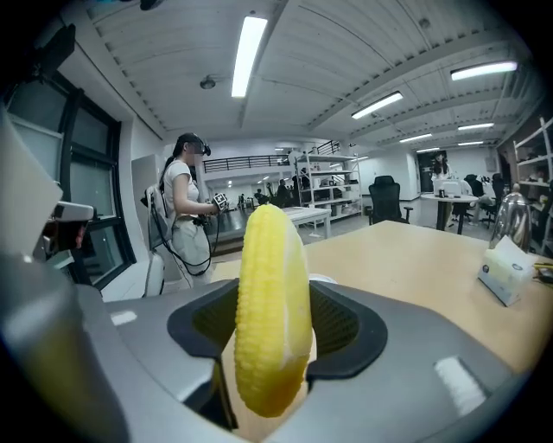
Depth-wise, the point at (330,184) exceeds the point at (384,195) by 5.5 feet.
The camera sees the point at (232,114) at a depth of 7.6 feet.
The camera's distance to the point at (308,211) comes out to 4.6 feet.
